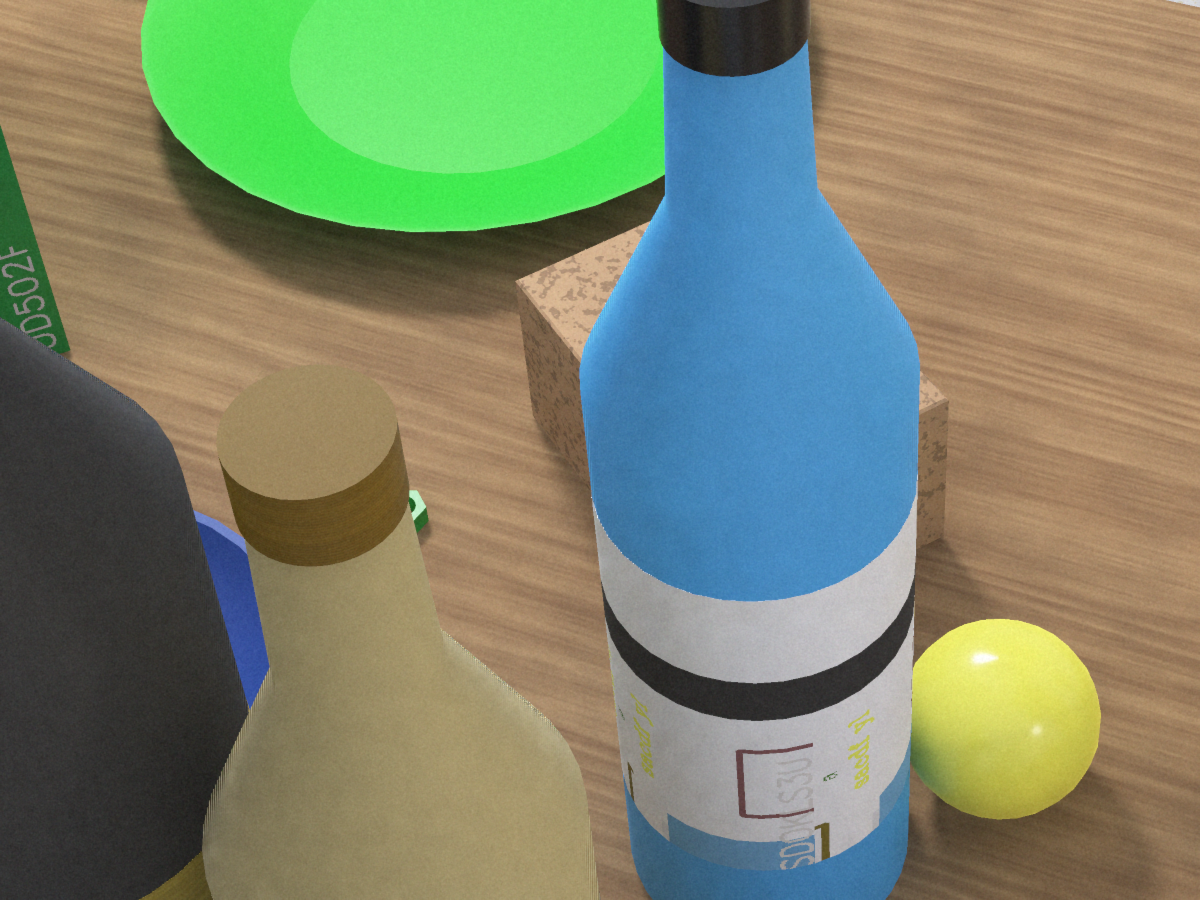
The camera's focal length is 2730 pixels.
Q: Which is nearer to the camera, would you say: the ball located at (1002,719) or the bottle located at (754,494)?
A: bottle
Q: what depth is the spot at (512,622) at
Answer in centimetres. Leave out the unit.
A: 80.4
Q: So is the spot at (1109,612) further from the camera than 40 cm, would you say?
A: yes
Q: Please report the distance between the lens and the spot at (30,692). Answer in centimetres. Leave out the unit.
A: 50.7
